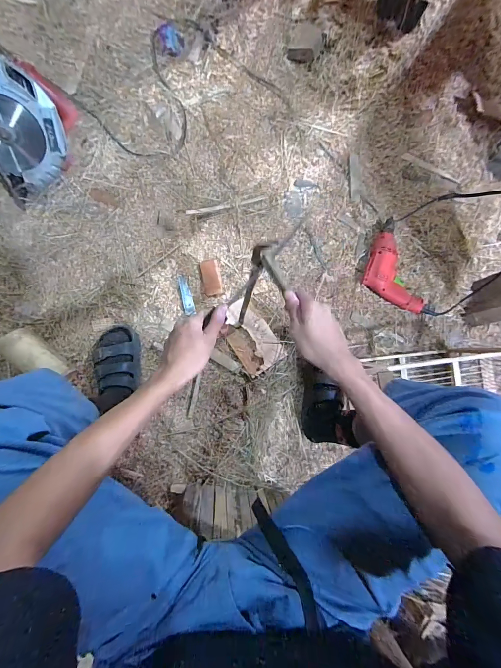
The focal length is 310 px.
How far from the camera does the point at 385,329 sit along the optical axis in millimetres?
853

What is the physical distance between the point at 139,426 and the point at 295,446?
525 mm

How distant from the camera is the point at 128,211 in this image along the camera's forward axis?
2.758 ft

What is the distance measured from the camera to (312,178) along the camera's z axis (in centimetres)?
88.9

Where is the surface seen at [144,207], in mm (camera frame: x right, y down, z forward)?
(-293, -351, 847)

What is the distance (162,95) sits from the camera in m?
0.872

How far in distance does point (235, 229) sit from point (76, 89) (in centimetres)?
57.2

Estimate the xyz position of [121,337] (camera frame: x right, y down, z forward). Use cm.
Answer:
(-32.8, 0.8, 78.0)

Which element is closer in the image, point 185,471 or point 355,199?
point 185,471

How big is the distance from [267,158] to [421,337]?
0.678 m

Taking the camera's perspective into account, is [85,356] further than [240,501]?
Yes

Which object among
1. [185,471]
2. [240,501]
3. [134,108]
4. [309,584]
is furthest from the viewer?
[134,108]

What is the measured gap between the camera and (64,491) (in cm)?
30.1

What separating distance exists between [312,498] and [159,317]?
0.572 m

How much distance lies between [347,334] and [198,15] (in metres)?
1.003

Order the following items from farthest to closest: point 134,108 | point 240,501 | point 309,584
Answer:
1. point 134,108
2. point 240,501
3. point 309,584

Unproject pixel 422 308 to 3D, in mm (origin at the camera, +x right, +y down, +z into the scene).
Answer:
(477, -72, 849)

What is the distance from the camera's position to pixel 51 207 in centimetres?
80.8

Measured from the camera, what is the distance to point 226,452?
784 mm

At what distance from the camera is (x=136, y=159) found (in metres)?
0.851

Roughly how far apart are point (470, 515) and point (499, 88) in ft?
3.941

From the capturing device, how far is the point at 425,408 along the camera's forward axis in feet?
1.466

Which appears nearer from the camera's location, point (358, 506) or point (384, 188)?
point (358, 506)
